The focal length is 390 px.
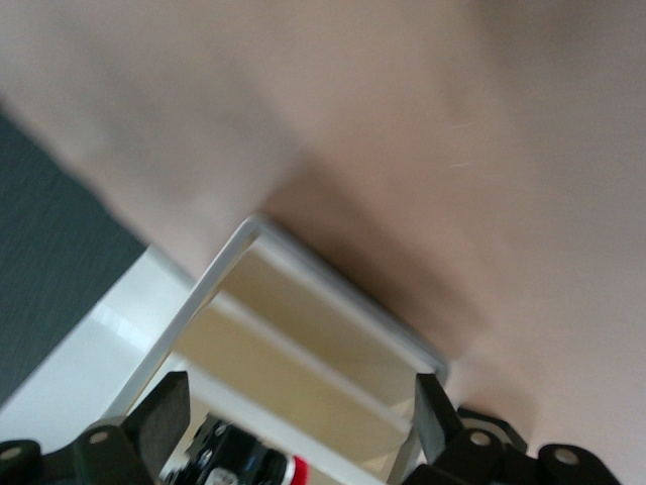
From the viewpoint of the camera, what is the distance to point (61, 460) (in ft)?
0.335

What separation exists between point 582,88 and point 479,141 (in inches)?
1.98

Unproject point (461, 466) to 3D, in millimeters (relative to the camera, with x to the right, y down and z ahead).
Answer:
(32, 52, 93)

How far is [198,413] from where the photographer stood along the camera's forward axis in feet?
1.092

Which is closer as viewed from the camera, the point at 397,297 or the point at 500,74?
the point at 500,74

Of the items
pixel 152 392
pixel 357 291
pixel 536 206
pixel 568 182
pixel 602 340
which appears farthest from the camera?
pixel 357 291

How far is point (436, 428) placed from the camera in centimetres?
12.1

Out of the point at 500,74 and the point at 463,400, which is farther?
the point at 463,400

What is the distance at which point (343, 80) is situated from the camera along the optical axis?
20.9 cm

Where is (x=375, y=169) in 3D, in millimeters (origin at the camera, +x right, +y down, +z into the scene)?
(32, -50, 251)

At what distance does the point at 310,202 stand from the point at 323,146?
0.072 meters

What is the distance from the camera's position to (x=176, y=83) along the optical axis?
11.39 inches

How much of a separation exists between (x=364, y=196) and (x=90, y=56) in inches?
10.12

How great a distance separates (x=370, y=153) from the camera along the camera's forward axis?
242 millimetres

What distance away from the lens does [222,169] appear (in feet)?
1.170

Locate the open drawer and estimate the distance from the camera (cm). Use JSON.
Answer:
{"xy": [333, 302], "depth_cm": 41.4}

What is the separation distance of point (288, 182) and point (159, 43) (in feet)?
0.428

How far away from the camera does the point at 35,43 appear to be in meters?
0.354
